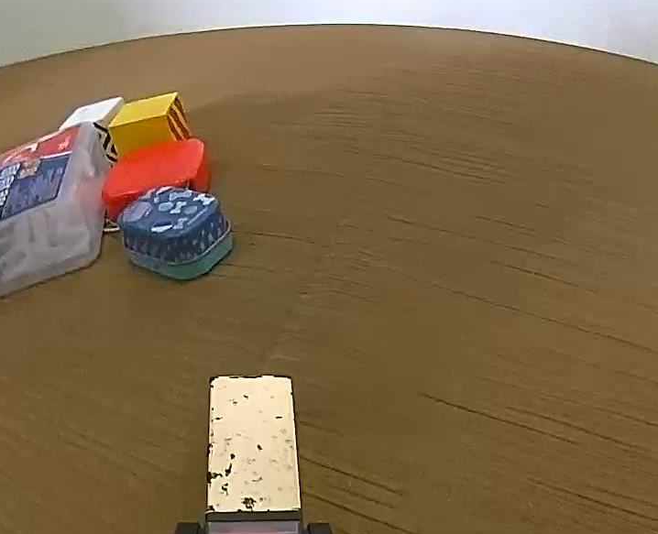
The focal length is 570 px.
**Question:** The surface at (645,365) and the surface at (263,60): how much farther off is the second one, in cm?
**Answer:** 21.2 centimeters

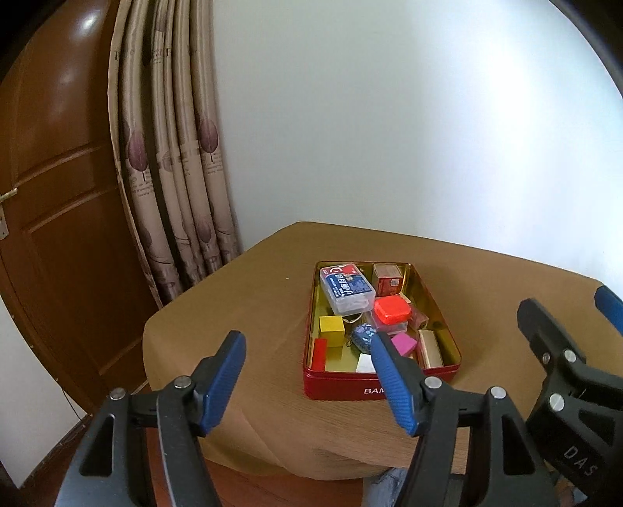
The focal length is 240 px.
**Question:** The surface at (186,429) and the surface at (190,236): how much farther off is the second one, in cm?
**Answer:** 73.8 centimeters

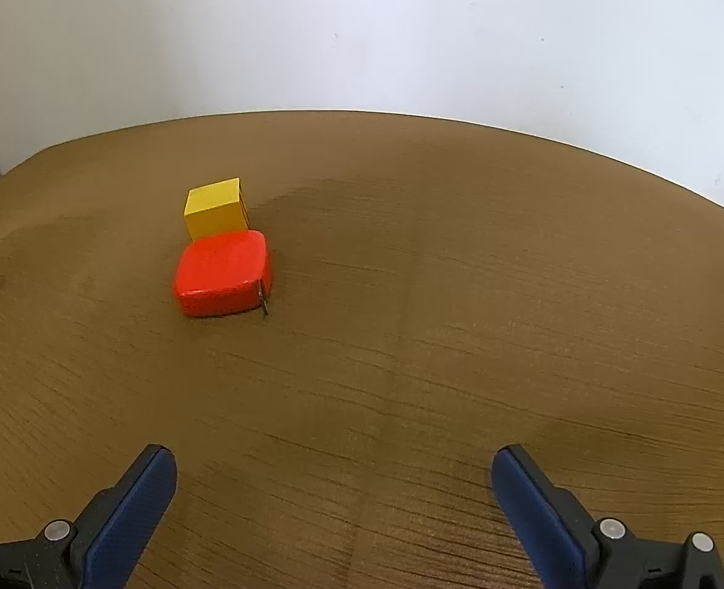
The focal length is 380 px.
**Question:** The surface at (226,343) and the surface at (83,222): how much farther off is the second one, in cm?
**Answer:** 9.0 centimeters

